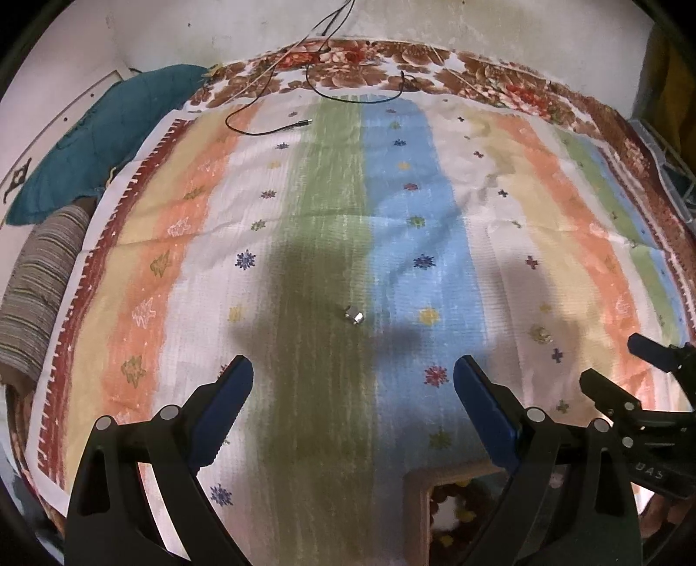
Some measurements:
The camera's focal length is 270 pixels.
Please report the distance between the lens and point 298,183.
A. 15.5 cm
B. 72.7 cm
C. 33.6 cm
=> C
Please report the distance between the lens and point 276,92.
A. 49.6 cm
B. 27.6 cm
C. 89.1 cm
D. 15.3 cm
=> A
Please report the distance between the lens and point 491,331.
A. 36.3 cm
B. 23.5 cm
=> B
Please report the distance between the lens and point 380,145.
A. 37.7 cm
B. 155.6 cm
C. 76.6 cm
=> A
